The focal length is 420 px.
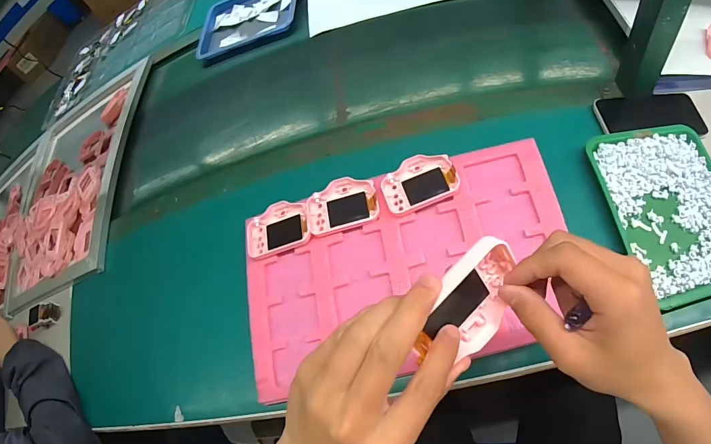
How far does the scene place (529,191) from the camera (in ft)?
1.416

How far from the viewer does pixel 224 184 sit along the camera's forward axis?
0.588 metres

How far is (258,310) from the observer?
47.3 centimetres

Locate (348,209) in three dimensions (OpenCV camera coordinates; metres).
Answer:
(-0.008, -0.015, 0.485)

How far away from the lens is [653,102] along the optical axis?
1.438 feet

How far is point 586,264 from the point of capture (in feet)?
0.640

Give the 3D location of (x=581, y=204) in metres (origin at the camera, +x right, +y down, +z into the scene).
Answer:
(0.245, -0.026, 0.410)

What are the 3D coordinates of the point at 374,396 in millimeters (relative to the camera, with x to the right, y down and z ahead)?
(8, 88, 199)

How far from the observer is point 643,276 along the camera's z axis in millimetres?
189

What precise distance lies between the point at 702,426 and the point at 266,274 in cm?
46.5

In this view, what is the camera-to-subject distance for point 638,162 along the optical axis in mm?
397

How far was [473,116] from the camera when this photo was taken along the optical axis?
50.0 cm

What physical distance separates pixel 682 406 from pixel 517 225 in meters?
0.261

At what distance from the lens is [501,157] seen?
461mm
